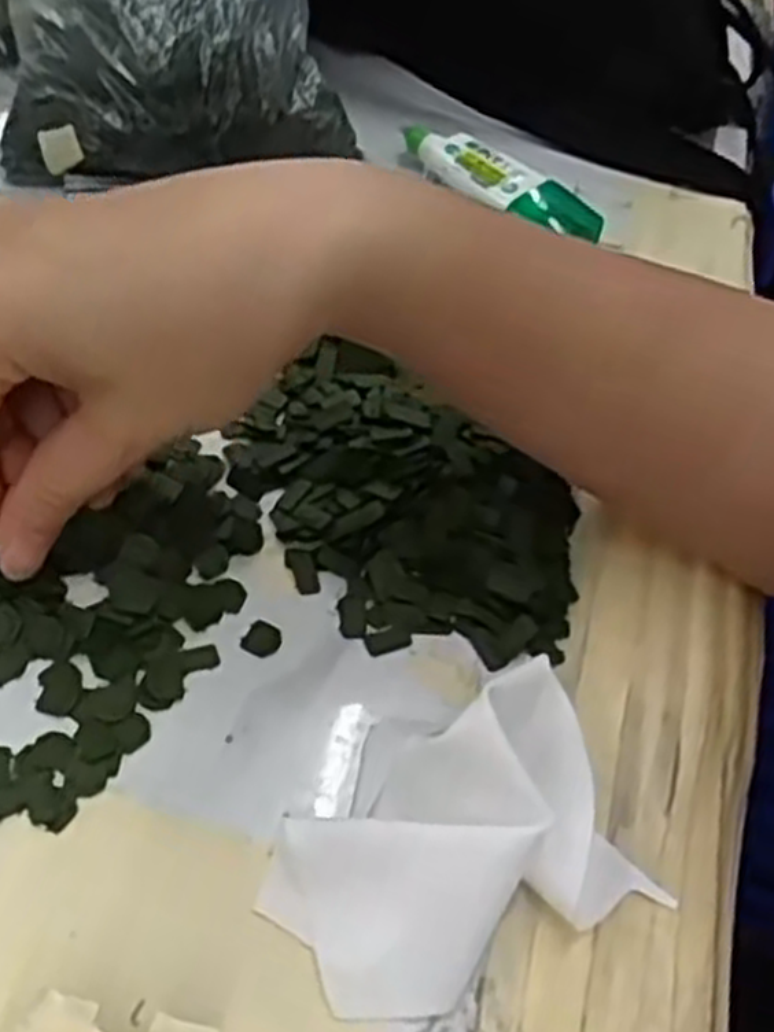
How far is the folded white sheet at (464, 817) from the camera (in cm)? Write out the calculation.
Endpoints: (256, 910), (582, 736)
Physical size ~ 9.4 cm
Apparent size = sqrt((582 - 256)**2 + (910 - 736)**2) = 370 px
Focal length ~ 1070 px
Distance = focal length * physical size / apparent size = 1070 * 9.4 / 370 = 27.2 cm
